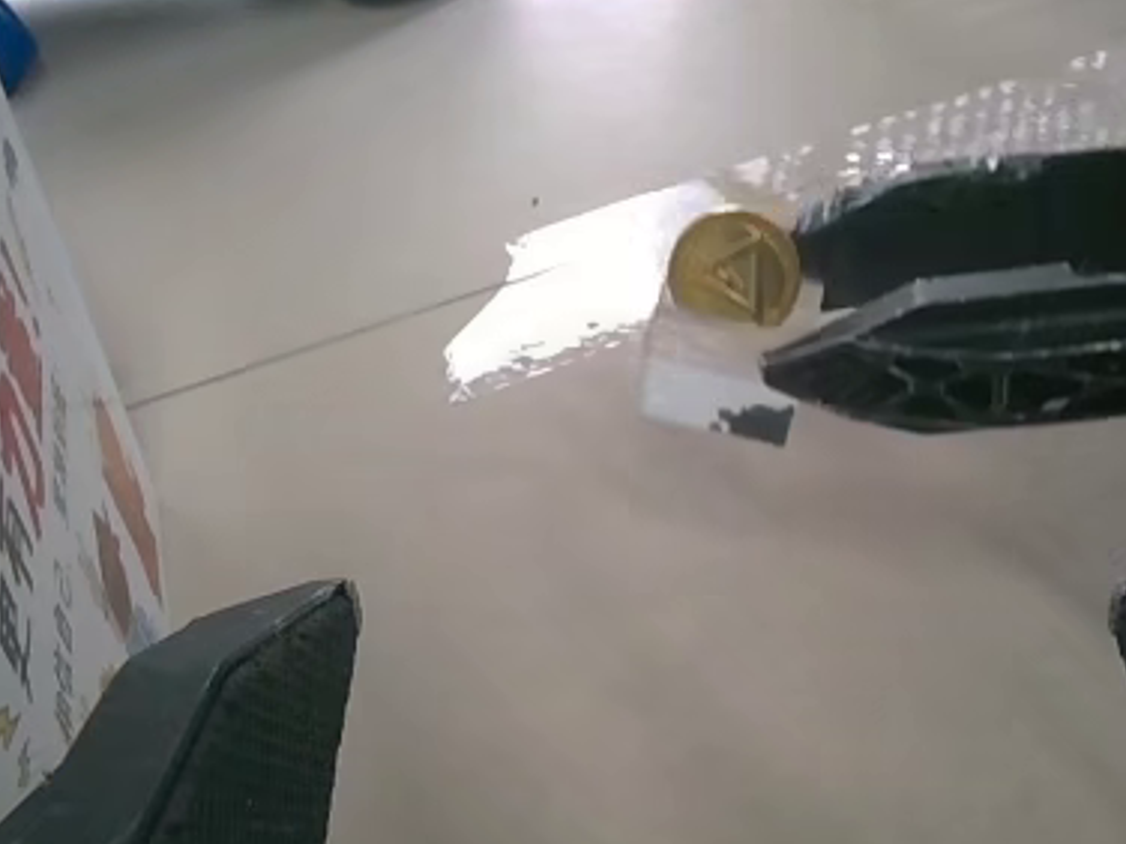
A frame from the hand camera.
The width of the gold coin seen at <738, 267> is 2.5cm.
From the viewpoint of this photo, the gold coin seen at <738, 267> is 22.4cm away.
